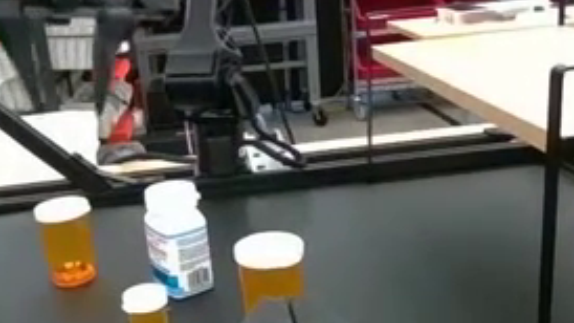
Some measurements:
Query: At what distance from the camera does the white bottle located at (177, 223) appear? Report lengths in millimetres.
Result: From where the picture was taken, the white bottle located at (177, 223) is about 512 millimetres away.
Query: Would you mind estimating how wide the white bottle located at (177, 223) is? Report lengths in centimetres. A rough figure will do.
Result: From the image, the width of the white bottle located at (177, 223) is estimated at 5 centimetres.
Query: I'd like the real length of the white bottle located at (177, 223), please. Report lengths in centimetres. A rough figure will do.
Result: The estimate for the length of the white bottle located at (177, 223) is 9 centimetres.
